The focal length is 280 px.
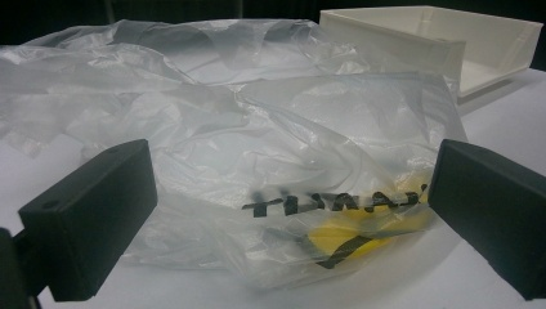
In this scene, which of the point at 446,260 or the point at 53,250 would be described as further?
the point at 446,260

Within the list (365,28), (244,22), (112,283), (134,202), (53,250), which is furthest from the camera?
(365,28)

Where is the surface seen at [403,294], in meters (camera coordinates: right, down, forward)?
(0.066, 0.071, 0.139)

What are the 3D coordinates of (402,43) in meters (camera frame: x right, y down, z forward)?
(0.148, -0.126, 0.315)

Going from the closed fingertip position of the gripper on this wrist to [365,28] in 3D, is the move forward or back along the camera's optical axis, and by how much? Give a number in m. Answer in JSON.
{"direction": "forward", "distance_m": 0.235}

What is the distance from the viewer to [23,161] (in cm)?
20.1

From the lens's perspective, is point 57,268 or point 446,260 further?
point 446,260

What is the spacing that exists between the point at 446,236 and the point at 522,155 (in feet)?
0.57

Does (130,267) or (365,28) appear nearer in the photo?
(130,267)

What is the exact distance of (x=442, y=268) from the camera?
154mm

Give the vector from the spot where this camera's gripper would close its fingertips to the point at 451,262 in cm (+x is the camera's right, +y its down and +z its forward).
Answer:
(9.2, 5.5, 4.6)

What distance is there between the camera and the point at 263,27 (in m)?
0.29

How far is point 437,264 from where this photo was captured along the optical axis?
15.6 centimetres

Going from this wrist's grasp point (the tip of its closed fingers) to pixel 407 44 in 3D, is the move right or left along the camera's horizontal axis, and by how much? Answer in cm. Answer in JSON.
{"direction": "right", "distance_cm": 14.1}

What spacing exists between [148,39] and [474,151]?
0.781ft

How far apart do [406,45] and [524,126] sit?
0.17 metres

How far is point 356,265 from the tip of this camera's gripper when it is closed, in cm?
7.6

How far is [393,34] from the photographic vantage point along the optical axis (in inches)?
12.58

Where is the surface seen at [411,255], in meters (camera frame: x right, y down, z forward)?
(0.080, 0.059, 0.160)

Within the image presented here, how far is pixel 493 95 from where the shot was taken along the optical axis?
0.41 m

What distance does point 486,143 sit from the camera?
284 millimetres

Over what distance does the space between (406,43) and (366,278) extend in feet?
0.89

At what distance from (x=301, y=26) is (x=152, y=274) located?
0.29 meters

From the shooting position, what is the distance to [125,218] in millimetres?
66

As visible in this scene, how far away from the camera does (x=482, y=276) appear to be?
15.2 cm

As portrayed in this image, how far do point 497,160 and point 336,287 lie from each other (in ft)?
0.34

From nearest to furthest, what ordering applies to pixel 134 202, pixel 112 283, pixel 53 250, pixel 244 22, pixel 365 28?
pixel 53 250 → pixel 134 202 → pixel 112 283 → pixel 244 22 → pixel 365 28
